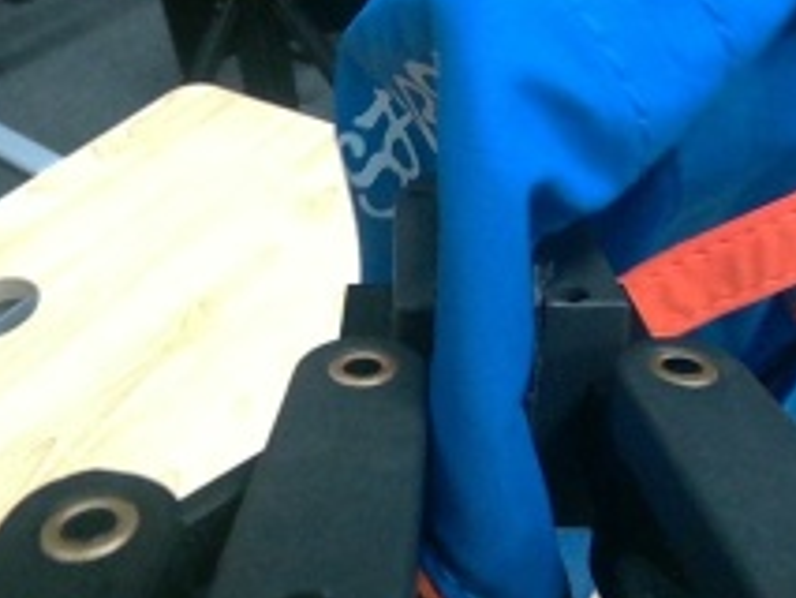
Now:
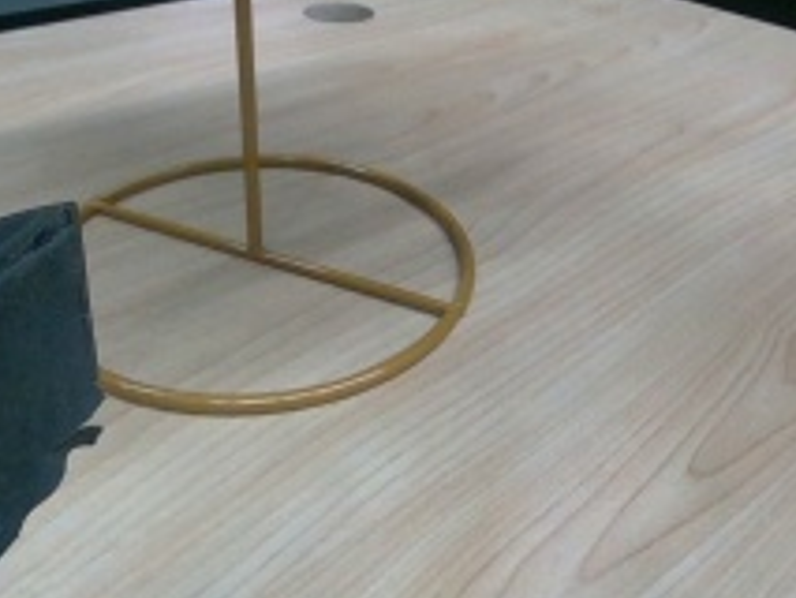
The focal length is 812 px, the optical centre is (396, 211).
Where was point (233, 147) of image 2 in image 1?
out of view
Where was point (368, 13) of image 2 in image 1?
[31, 299]
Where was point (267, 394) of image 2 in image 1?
out of view
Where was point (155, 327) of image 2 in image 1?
out of view
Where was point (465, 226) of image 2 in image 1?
out of view
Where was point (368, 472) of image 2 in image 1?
out of view
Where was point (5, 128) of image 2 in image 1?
out of view
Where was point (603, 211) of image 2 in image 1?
out of view
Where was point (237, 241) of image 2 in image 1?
out of view
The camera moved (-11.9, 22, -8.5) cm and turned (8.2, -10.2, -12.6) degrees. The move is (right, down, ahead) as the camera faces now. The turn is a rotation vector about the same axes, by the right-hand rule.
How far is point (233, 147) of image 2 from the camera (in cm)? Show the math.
Same point in image 1: out of view, so can't triangulate
Estimated depth ≈ 38.0 cm
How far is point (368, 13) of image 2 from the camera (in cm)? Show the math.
Same point in image 1: (31, 299)
Lens distortion: small
With the camera's turn undone = (31, 299) rotated by (-8.2, 10.2, 12.6) degrees = (166, 345)
Disparity in y = 345 − 13 = 332 px
Pixels from centre = 345 − 211 = 134 px
Depth = (focal length × move down − pixels from centre × move ahead) ÷ disparity = (812 × 22 − 134 × (-8.5)) ÷ 332 = (17864 − (-1139)) ÷ 332 = 19003 ÷ 332 = 57.2 cm
